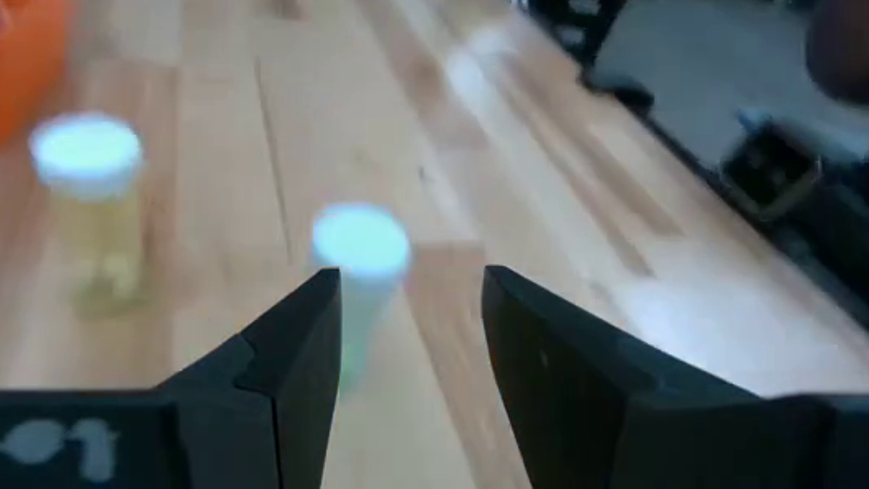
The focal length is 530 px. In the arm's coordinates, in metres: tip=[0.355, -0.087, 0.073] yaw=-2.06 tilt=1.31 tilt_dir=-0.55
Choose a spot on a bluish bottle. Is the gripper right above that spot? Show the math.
Bluish bottle: at (363, 268)
Where the gripper would land: (346, 478)
Offset right in the picture ≈ -0.009 m (measured in the arm's xy plane; from this camera angle, the point appears right of the landing spot)
Offset up in the picture ≈ 0.021 m
Picture right, in the arm's axes = (cos(yaw), sin(yaw)) = (cos(-2.06), sin(-2.06)) = (-0.470, -0.883)
Picture up, in the arm's axes = (-sin(yaw), cos(yaw)) = (0.883, -0.470)
Move = offset right × picture right + offset up × picture up = -0.009 × (-0.470, -0.883) + 0.021 × (0.883, -0.470) = (0.023, -0.002) m
Target = tip + move = (0.355, -0.087) + (0.023, -0.002) = (0.378, -0.089) m
Length of the move = √(0.023² + (-0.002)²) = 0.023 m
Lined up (within 0.02 m)? 0.023 ≥ 0.02, so no
